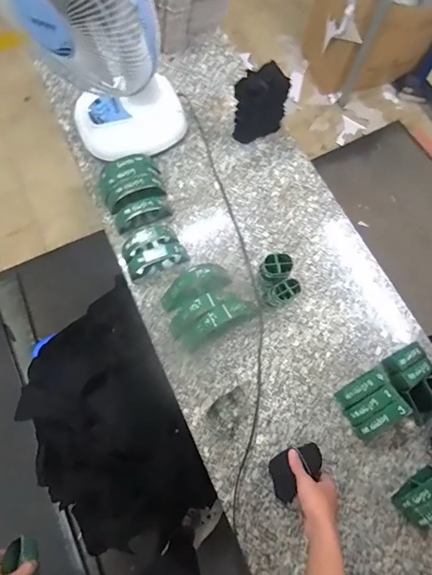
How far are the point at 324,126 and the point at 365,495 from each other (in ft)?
5.804

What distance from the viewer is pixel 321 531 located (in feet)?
1.828

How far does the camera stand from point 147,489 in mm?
1032

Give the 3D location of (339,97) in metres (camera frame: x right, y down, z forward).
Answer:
(0.657, -1.016, 2.013)

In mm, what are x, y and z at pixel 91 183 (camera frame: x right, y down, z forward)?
(-313, -265, 968)

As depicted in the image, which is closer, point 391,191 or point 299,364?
point 299,364

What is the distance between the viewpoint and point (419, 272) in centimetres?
148.6

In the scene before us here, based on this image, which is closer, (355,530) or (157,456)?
(355,530)

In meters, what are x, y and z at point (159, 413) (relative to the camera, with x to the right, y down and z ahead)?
(-0.153, 0.341, 1.055)

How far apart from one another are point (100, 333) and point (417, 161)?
148.0 centimetres

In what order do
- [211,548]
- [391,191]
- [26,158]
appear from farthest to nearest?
1. [26,158]
2. [391,191]
3. [211,548]

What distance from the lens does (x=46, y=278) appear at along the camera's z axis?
1590mm

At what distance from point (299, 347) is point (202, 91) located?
29.57 inches

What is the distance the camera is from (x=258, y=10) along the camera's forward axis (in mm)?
1993

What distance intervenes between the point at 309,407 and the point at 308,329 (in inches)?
6.51

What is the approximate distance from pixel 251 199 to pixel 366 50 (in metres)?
1.354

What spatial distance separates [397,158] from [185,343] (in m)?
1.360

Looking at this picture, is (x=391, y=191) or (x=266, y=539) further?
(x=391, y=191)

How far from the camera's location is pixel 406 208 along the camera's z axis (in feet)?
5.268

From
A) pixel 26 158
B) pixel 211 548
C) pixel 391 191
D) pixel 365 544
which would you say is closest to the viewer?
pixel 365 544

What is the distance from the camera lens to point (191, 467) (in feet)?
3.453

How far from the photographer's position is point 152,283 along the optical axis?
0.886 metres

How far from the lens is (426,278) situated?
147.5cm
